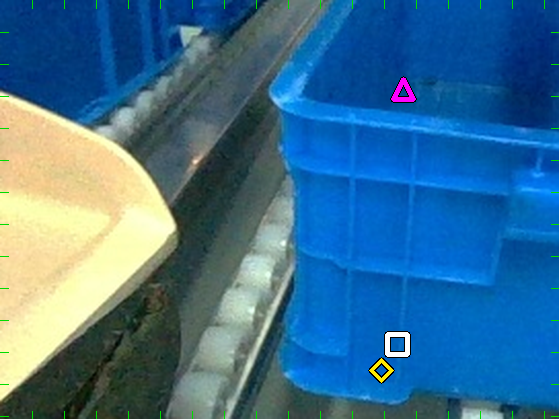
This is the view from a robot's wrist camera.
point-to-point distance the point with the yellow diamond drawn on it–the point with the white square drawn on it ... 23 millimetres.
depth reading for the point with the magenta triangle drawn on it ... 740 millimetres.
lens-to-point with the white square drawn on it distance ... 402 millimetres.
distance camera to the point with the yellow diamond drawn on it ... 419 millimetres.
